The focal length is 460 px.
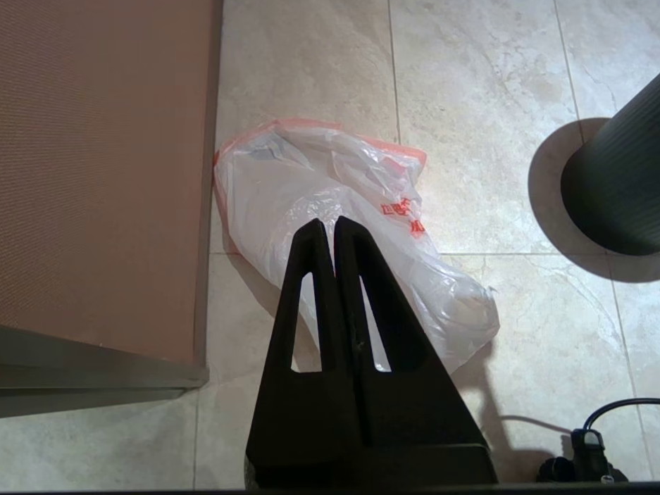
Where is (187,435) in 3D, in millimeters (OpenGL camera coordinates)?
(-196, -257, -608)

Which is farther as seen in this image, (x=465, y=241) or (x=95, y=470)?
(x=465, y=241)

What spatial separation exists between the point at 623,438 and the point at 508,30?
69.7 centimetres

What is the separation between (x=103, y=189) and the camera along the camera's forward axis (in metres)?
0.327

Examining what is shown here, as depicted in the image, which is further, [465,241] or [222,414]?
[465,241]

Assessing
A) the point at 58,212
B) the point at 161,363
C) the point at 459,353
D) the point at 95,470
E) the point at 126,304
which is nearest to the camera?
the point at 58,212

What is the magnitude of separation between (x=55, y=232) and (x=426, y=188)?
0.591 meters

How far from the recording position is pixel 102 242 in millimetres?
323

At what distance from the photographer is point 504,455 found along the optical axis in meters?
0.636

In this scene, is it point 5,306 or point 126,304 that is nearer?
point 5,306

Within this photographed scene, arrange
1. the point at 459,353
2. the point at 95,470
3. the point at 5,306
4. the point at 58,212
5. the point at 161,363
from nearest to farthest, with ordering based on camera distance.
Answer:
1. the point at 5,306
2. the point at 58,212
3. the point at 161,363
4. the point at 459,353
5. the point at 95,470

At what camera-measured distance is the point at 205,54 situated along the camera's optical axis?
2.244ft

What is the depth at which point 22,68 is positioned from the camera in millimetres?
237

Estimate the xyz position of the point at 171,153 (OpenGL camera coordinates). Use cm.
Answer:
(-17.8, 10.5, -50.1)

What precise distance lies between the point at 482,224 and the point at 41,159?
2.086ft

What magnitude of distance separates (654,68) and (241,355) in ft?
2.873

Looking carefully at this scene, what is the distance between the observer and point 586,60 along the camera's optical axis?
2.872 ft

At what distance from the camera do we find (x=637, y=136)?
59.0 centimetres

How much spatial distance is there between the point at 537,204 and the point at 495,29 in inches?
13.71

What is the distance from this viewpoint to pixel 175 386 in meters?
0.512

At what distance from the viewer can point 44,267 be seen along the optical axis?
0.252 metres

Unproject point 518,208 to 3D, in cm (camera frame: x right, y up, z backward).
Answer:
(29.5, 6.2, -76.0)

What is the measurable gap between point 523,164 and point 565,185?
7.2 cm
